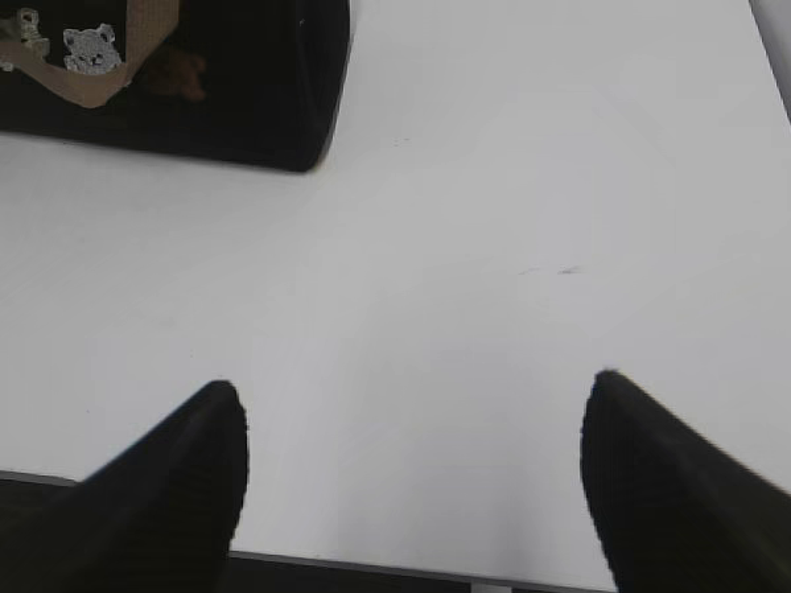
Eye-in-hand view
jaw alignment to the bag at (252, 94)	8.8 cm to the left, 2.4 cm up.
fingertips to the bag at (252, 94) along approach axis	28.0 cm.
